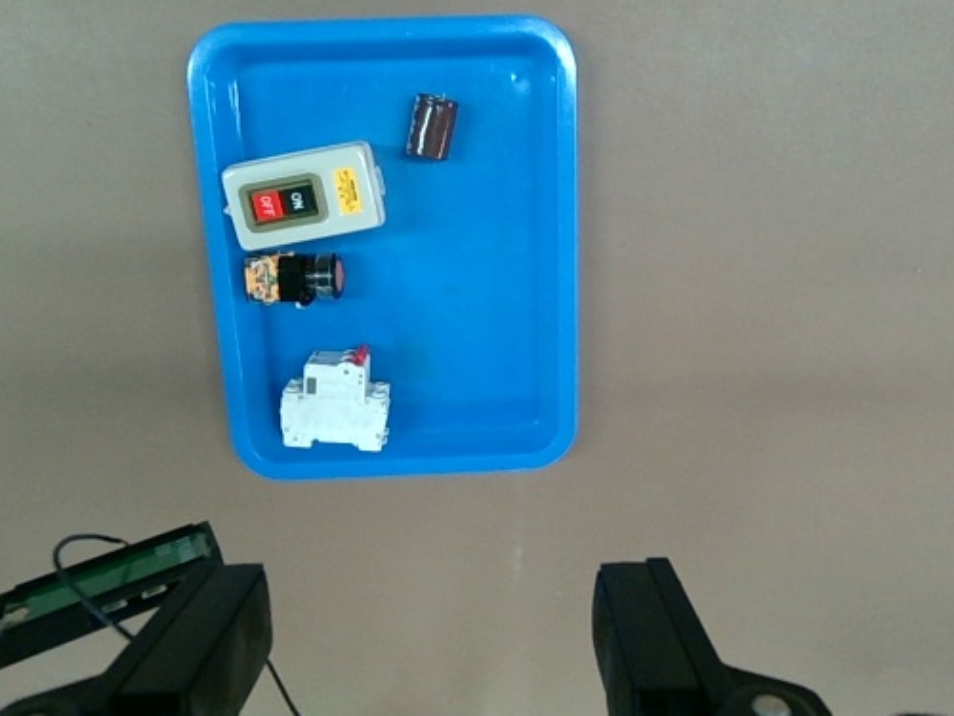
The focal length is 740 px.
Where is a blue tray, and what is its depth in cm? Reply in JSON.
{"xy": [458, 298], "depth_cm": 56.9}
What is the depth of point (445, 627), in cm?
64.7
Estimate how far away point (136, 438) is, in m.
0.591
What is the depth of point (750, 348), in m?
0.589
